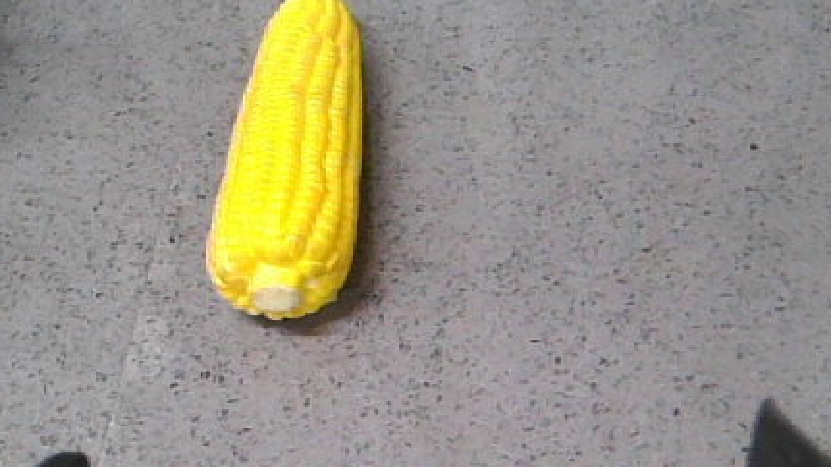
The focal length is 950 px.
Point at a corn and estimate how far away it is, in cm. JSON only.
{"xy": [280, 247], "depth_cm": 31.0}
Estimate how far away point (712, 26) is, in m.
0.439
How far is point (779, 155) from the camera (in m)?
0.383
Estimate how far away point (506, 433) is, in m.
0.308
